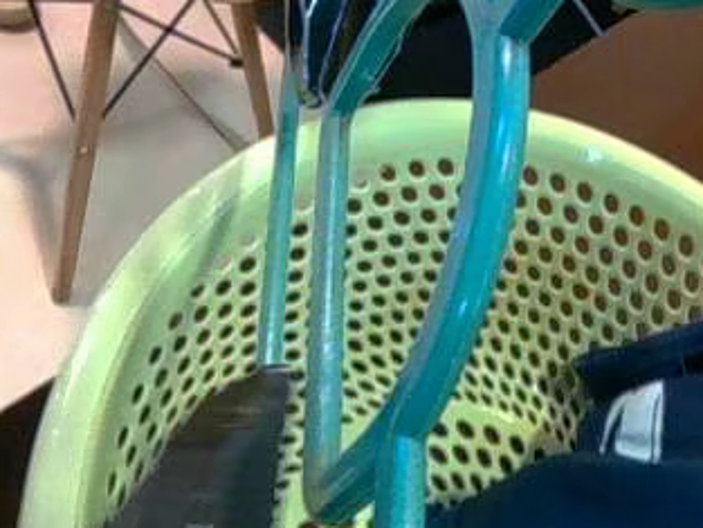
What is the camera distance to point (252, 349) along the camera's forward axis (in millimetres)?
322

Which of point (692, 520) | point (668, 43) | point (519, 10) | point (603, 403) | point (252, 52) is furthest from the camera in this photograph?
point (252, 52)

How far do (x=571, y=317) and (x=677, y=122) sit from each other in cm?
22.2

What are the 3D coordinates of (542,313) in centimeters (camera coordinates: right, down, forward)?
(8.0, 2.0, 37.0)

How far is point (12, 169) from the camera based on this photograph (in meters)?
1.26

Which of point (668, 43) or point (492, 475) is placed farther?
point (668, 43)

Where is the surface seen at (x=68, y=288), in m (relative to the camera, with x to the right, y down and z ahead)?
(-0.349, 0.031, 1.172)

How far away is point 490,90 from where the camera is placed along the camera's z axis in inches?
4.58

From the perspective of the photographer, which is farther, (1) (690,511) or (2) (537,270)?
(2) (537,270)

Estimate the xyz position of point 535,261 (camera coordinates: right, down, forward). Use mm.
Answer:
(75, -1, 363)

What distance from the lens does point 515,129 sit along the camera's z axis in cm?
11.6

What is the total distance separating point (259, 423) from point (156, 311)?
163 millimetres

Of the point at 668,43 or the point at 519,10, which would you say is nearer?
the point at 519,10

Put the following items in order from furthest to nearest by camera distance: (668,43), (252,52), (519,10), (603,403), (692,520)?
(252,52) > (668,43) > (603,403) > (692,520) > (519,10)

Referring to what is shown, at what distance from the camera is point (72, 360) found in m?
0.23

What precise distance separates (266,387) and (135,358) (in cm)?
14.9

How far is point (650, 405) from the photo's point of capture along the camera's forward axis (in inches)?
12.20

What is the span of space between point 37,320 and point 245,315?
91.8 centimetres

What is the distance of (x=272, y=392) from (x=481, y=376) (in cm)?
27.7

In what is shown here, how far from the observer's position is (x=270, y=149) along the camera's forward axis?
0.30 m

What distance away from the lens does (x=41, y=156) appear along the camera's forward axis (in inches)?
50.73

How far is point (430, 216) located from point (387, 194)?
0.068 ft

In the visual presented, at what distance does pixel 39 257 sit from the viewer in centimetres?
120.8
